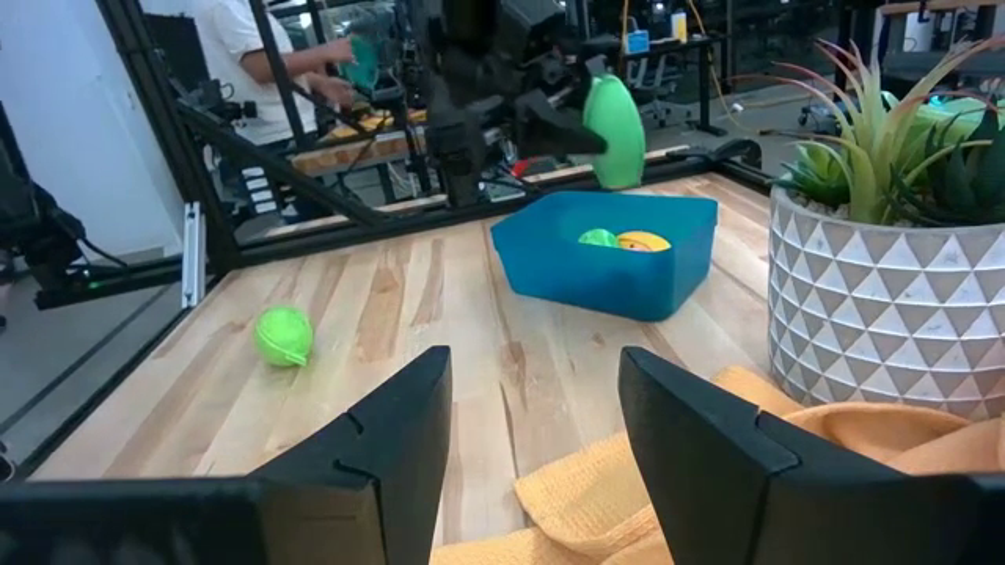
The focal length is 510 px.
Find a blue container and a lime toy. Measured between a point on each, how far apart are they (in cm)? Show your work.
Blue container: at (625, 283), depth: about 41.5 cm
Lime toy: at (285, 331), depth: about 45.7 cm
Difference across the image: about 29.8 cm
Depth difference = 45.7 - 41.5 = 4.2 cm
Distance = sqrt(difference across the image^2 + depth difference^2) = sqrt(29.8^2 + 4.2^2) = 30.1 cm
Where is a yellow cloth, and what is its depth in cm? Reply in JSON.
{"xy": [584, 499], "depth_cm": 26.8}
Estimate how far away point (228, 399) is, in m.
0.431
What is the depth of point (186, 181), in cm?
68.9
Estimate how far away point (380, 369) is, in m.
0.432
